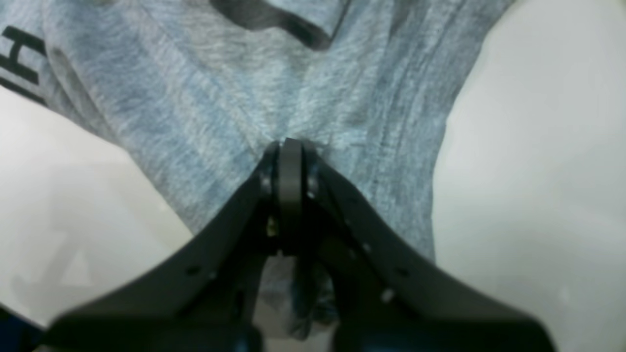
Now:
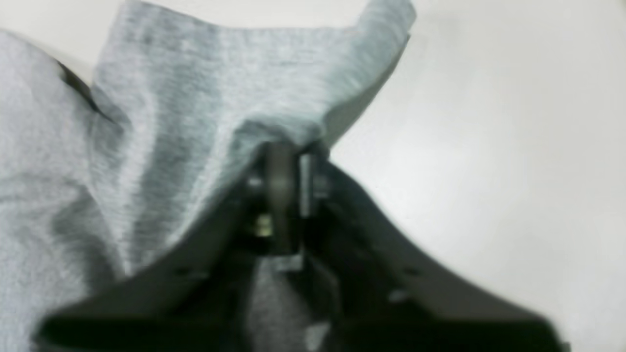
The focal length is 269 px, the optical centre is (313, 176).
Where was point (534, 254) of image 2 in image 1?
out of view
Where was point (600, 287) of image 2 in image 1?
out of view
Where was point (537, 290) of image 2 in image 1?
out of view
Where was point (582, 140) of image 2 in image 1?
out of view
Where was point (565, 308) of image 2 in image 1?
out of view
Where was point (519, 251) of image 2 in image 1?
out of view
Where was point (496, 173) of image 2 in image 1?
out of view
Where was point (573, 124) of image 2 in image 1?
out of view
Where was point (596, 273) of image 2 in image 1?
out of view
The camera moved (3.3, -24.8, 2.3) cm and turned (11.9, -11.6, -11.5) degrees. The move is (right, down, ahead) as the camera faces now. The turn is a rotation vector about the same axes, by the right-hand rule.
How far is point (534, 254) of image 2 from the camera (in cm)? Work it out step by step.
Same point in image 1: out of view, so can't triangulate
Depth ≈ 9.8 cm
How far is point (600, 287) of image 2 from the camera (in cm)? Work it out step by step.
Same point in image 1: out of view, so can't triangulate
Depth ≈ 9.3 cm
